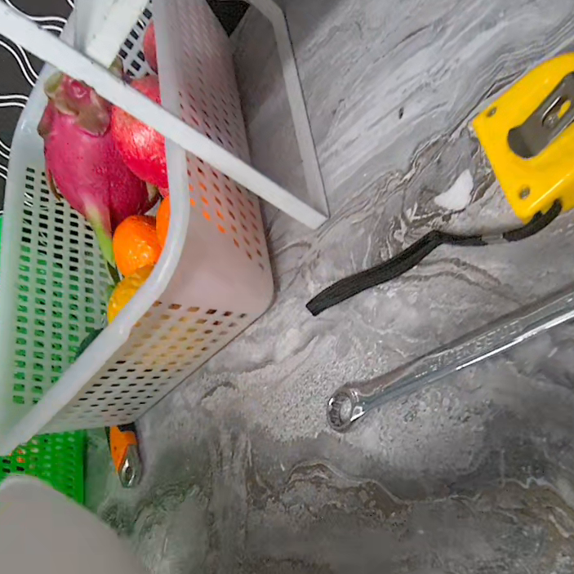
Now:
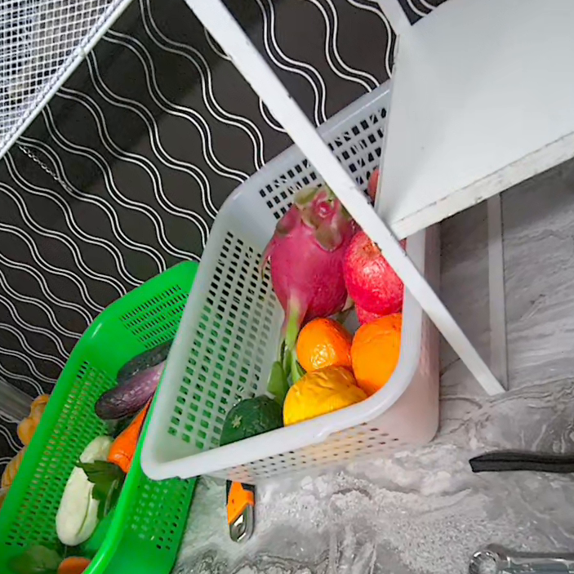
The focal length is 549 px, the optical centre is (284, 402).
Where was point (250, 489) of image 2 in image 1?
[129, 429]
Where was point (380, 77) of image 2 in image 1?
out of view
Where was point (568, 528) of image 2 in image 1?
[411, 333]
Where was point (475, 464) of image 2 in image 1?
[314, 307]
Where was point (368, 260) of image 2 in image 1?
[134, 125]
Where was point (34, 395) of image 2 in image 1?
out of view
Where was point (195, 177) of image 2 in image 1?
out of view
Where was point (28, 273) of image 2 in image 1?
out of view
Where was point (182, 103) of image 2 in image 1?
out of view
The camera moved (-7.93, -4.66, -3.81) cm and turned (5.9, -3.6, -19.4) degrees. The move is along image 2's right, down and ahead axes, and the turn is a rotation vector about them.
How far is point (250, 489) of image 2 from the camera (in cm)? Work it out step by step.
Match in image 1: (129, 429)
Lens distortion: small
Without the rotation = (129, 429) rotated by (-5.9, 3.6, 19.4) degrees = (155, 437)
Disparity in x = 155 − 250 = -95 px
Pixels from centre = 155 − 284 = -129 px
Depth = (focal length × move right − pixels from centre × move ahead) ÷ disparity = (549 × (-7.93) − (-129) × (-3.81)) ÷ (-95) = (-4353.57 − 491.49) ÷ (-95) = -4845.06 ÷ (-95) = 51.0 cm
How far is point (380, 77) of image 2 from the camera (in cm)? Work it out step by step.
Match in image 1: out of view, so can't triangulate
Estimated depth ≈ 52.5 cm
